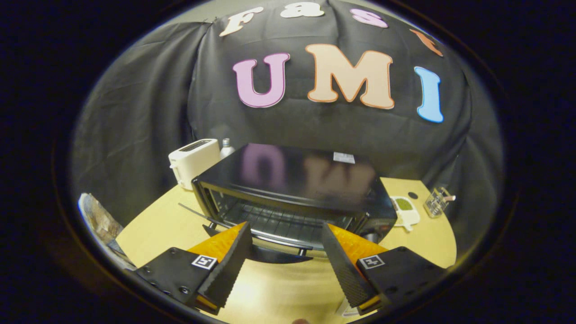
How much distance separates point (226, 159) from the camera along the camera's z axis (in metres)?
0.32

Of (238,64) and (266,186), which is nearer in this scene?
(266,186)

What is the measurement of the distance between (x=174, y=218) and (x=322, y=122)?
746 mm

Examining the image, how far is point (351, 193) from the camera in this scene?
21.1 centimetres

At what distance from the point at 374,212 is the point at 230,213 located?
1.035ft

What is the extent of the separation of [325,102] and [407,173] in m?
0.59

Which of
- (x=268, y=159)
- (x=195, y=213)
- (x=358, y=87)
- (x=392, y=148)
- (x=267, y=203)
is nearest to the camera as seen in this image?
(x=267, y=203)

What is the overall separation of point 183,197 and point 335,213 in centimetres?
56.7

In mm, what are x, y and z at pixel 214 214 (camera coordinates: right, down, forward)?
(-172, 119, 282)

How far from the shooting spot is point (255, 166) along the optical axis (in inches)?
11.35

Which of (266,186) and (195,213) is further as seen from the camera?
(195,213)

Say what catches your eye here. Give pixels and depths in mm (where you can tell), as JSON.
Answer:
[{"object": "small pale dish", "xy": [405, 209], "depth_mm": 379}, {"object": "oven", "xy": [292, 189], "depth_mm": 222}, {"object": "bottle", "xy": [226, 147], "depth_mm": 521}, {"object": "wire rack", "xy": [279, 222]}, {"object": "table", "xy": [270, 292]}, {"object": "clear cup", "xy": [436, 202]}]

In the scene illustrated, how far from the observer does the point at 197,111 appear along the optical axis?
2.383 feet

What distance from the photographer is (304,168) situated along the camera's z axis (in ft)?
0.93

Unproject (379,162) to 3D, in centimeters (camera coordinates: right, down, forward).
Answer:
(43.0, -3.0, 63.3)

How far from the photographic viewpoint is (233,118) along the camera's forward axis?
71.6 cm

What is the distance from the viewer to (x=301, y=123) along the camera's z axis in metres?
0.65

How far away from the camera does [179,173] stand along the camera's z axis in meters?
0.46
